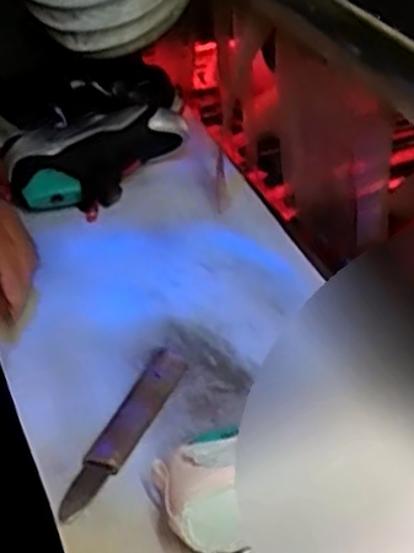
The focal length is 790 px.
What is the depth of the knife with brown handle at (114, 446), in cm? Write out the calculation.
Opposite edges: (176, 354), (61, 523)
Physical span ~ 15.2 cm
Apparent span = sqrt((176 - 61)**2 + (523 - 354)**2) = 204 px
Depth = focal length * physical span / apparent span = 790 * 15.2 / 204 = 58.9 cm
